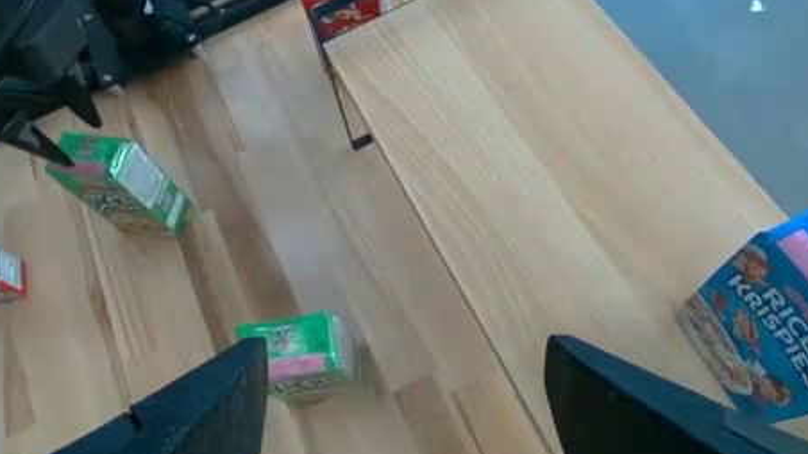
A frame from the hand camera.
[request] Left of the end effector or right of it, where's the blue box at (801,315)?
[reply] right
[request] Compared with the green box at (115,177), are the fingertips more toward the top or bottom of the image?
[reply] bottom
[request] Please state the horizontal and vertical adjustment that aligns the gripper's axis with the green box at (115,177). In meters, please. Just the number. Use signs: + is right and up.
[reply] [-0.214, -0.049]
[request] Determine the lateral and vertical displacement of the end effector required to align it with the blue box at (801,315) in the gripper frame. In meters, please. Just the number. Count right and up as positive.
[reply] [0.166, -0.045]
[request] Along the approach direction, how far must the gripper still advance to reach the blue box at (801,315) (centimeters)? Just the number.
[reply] 11.0
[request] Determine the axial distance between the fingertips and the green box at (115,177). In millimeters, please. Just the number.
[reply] 383
